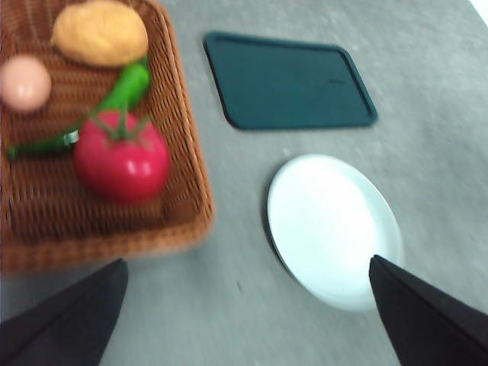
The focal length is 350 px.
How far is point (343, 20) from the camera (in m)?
0.66
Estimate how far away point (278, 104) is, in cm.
48.5
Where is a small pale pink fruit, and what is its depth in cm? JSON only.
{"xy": [25, 83], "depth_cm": 30.9}
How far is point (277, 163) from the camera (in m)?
0.44
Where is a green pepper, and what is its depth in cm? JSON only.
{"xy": [123, 91], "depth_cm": 35.1}
